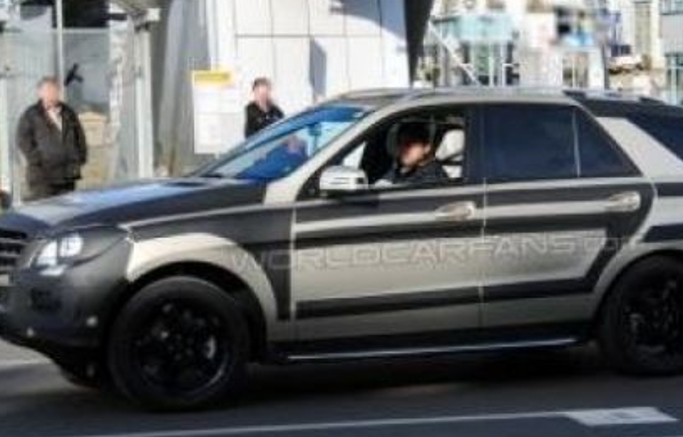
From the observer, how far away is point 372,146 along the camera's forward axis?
9852mm

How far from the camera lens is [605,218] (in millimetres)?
10005

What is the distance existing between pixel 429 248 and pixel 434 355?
69cm

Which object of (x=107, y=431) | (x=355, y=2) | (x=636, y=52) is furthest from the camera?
(x=636, y=52)

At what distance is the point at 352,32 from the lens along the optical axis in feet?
78.7

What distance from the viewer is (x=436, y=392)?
995cm

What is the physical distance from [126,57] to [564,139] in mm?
11974

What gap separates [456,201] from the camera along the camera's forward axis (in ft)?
31.8

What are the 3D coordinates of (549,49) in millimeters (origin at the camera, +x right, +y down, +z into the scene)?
(1442, -1171, 11171)

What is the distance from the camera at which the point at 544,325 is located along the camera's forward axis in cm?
993

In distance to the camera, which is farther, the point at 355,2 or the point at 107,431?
the point at 355,2

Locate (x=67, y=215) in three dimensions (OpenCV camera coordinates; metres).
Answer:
(-1.54, -0.02, 9.21)

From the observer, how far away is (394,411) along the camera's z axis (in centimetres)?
933

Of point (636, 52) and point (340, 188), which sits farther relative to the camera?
point (636, 52)

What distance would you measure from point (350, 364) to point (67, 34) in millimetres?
11904

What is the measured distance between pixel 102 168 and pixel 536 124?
46.7 feet

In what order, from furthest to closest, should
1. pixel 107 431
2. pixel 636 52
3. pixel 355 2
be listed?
pixel 636 52
pixel 355 2
pixel 107 431

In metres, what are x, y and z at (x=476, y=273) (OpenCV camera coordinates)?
(0.81, 0.33, 9.71)

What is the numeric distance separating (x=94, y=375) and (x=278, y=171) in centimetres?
165

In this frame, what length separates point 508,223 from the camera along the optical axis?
32.1ft

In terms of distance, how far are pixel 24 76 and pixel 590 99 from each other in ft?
42.3

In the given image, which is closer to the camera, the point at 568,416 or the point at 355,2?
the point at 568,416

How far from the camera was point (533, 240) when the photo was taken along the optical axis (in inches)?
386
